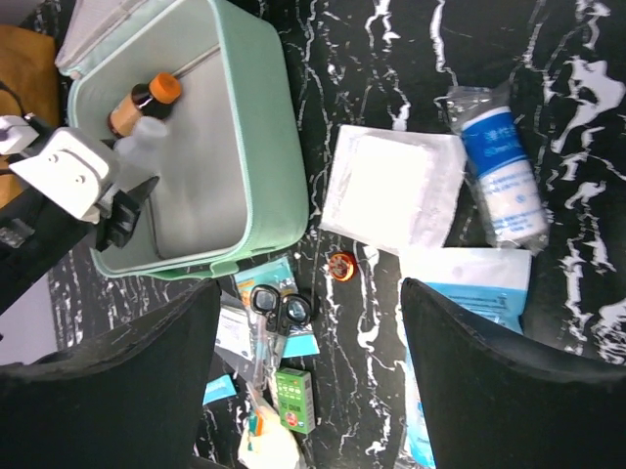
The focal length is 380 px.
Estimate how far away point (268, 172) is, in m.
0.308
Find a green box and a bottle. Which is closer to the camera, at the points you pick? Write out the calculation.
Green box: at (296, 410), depth ~ 37.2 cm
Bottle: at (153, 98), depth ~ 41.5 cm
Comparison: 37.2 < 41.5
Answer: green box
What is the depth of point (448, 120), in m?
0.283
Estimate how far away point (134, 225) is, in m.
0.343
